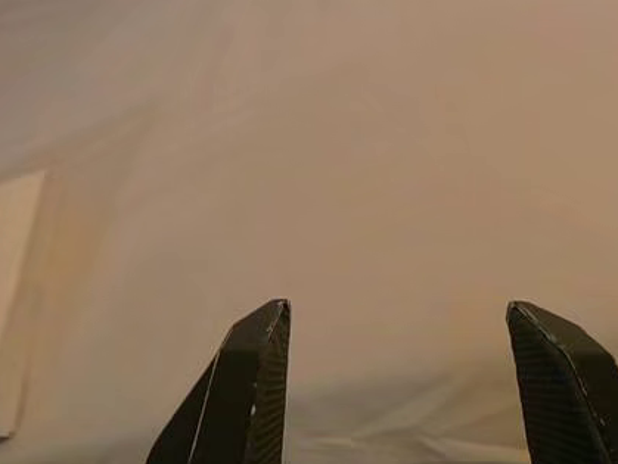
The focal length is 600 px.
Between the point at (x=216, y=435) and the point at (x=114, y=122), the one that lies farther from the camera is the point at (x=114, y=122).
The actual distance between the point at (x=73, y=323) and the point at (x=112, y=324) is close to 19 millimeters.
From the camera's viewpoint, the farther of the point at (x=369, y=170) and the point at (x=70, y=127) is the point at (x=70, y=127).
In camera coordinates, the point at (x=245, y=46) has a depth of 387 millimeters.
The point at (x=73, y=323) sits 254 millimeters from the camera.
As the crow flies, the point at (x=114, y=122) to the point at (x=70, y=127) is 32 millimeters.
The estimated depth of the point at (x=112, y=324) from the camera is 248 millimeters.
